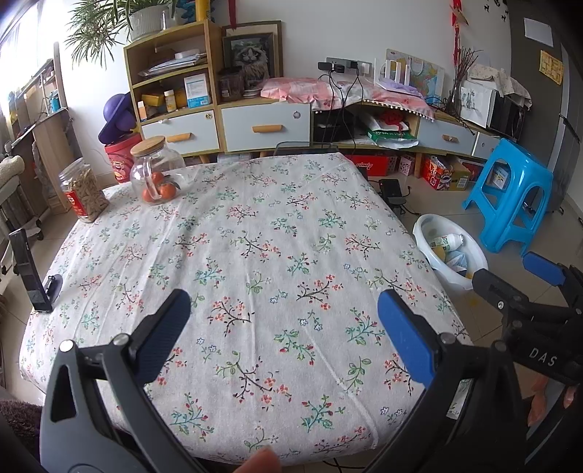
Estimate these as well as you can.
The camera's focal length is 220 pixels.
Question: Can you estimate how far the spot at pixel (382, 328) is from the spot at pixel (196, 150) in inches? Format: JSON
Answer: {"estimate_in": 38.6}

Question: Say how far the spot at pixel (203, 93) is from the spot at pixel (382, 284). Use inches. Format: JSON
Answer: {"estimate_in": 37.6}

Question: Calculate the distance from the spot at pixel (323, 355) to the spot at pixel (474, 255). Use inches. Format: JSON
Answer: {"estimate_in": 15.6}

